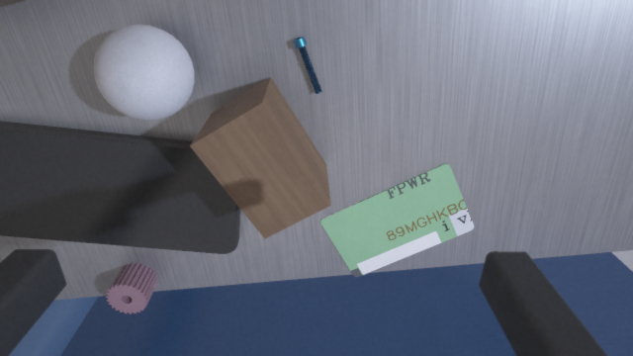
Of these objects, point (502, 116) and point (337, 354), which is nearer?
point (502, 116)

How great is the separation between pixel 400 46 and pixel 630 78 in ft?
0.419

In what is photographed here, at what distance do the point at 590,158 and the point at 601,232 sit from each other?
2.35 inches

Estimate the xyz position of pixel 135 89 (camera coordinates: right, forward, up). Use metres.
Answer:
(-0.076, 0.164, 0.037)

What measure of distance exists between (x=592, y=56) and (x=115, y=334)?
794mm

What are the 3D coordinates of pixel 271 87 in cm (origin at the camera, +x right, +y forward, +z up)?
(-2.2, 19.4, 4.5)

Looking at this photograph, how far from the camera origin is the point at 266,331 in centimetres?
68.2

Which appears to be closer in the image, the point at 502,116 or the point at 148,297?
the point at 502,116

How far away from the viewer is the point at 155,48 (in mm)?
165

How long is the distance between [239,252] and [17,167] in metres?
0.134

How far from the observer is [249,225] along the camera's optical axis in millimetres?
249

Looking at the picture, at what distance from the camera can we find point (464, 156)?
0.754ft

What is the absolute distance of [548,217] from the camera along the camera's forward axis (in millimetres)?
251

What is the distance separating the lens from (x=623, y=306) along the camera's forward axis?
2.174 feet

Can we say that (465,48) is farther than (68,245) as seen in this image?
No

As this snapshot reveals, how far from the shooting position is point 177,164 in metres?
0.218

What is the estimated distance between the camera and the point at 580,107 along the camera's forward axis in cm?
21.8
